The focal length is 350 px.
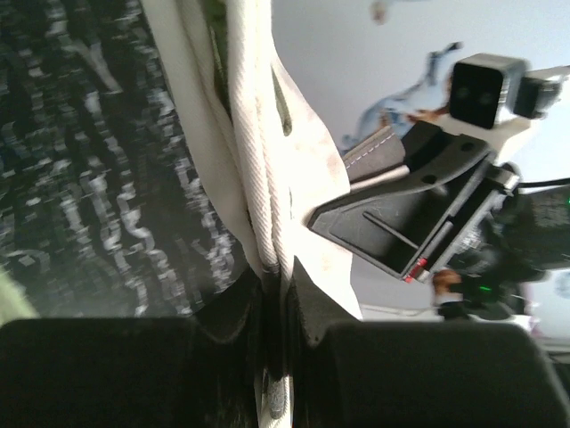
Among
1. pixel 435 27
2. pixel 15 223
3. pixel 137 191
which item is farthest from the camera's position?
pixel 435 27

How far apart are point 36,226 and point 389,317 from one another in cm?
75.8

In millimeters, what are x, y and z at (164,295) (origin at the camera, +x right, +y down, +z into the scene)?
(-166, 114, 508)

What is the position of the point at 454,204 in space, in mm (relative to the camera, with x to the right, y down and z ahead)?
(111, -8, 219)

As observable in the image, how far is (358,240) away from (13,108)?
1.310 ft

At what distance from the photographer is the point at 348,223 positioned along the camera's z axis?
210 millimetres

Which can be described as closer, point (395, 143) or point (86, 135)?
point (395, 143)

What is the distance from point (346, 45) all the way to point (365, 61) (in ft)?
0.167

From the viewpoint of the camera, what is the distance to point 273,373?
11.8 centimetres

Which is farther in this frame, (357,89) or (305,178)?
(357,89)

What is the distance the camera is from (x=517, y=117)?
0.770 ft

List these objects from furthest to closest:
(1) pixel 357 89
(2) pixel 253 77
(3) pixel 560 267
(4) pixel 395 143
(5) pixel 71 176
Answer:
1. (1) pixel 357 89
2. (5) pixel 71 176
3. (3) pixel 560 267
4. (4) pixel 395 143
5. (2) pixel 253 77

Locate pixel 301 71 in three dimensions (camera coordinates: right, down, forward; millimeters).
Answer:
(52, -325, 778)

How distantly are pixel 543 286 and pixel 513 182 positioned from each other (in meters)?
0.605

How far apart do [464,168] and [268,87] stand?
0.157 meters

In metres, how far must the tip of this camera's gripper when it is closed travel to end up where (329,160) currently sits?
0.073

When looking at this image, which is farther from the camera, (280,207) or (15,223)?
(15,223)

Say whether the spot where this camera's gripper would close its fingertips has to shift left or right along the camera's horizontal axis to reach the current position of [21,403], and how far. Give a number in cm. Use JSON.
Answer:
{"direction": "left", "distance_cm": 2.1}

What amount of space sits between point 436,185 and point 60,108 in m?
0.433

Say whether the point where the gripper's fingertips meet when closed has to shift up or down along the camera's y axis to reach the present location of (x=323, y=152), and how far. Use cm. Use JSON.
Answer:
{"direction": "up", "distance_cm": 5.4}

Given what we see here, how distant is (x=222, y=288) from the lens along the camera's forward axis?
1.997 ft

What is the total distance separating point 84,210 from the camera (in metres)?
0.428

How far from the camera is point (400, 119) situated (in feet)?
2.334

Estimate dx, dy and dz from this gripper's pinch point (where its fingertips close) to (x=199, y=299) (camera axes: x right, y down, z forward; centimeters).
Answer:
(-12.6, 11.4, 41.4)

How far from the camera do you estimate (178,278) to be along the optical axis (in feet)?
1.752

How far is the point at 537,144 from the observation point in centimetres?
60.1

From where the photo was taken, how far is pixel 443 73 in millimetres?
649
